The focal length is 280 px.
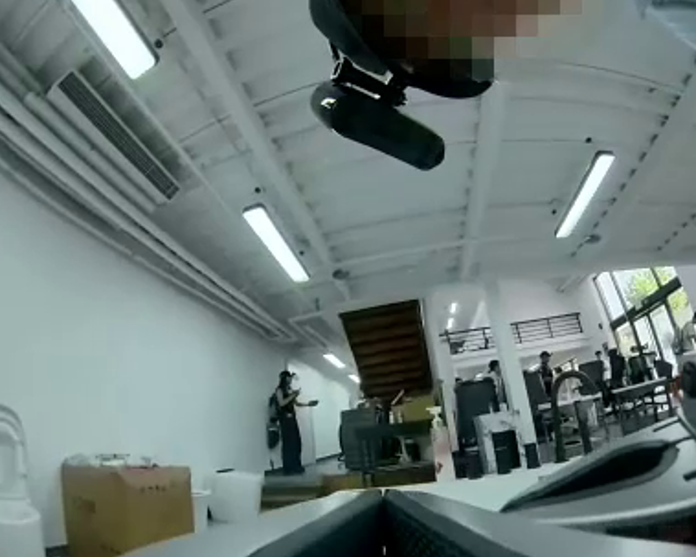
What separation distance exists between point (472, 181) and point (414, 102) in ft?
3.230

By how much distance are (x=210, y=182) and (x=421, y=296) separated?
3040 mm

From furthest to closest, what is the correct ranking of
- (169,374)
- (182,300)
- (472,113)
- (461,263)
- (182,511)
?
(461,263)
(182,300)
(169,374)
(472,113)
(182,511)

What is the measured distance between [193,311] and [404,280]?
9.380 feet

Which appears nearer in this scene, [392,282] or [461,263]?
[461,263]

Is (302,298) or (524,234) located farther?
(302,298)

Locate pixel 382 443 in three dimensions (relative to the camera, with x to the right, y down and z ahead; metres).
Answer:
(0.432, 2.139, 3.158)

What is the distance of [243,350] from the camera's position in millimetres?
3910

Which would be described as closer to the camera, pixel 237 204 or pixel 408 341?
pixel 237 204

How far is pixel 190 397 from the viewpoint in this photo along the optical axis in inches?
105.03

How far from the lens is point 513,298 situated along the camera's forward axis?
20.654 feet

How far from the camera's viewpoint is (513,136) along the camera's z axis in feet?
7.075

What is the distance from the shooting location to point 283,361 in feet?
16.324

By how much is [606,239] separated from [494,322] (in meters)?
2.026

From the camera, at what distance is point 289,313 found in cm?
450.5

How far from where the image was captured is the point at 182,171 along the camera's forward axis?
2309 mm

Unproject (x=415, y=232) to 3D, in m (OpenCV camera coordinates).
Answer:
(0.786, -0.557, 3.272)

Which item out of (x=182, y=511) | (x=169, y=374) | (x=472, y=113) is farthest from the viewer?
(x=169, y=374)

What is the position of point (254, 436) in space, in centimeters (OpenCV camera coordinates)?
(-139.5, 217.2, 344.5)

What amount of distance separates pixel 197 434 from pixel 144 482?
1572 mm

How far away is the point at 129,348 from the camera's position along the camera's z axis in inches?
86.45

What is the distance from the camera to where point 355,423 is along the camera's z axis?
3.359 metres

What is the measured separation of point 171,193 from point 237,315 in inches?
78.57
